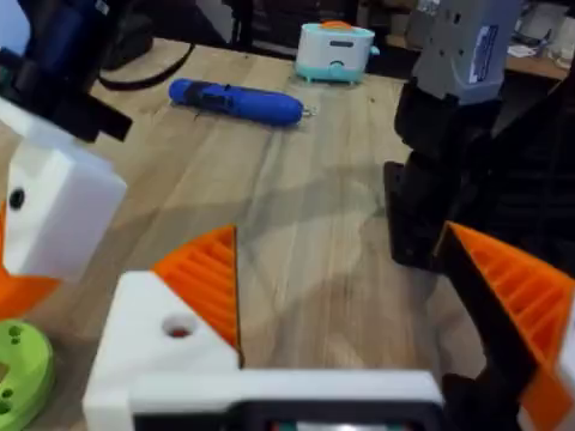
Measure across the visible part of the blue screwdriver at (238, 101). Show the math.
Physical span ≈ 4.2 cm
Edge pixels: (237, 116), (241, 87)
Apparent span = √((241 − 237)² + (116 − 87)²) = 29 px
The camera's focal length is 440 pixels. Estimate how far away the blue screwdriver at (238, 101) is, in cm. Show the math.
Depth = focal length × physical span / apparent span = 440 × 4.2 / 29 = 63.7 cm
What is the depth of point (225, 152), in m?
0.576
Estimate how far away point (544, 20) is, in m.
1.677
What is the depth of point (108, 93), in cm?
69.1
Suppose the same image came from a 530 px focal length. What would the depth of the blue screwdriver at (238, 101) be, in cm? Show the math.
Depth = focal length × physical span / apparent span = 530 × 4.2 / 29 = 76.8 cm
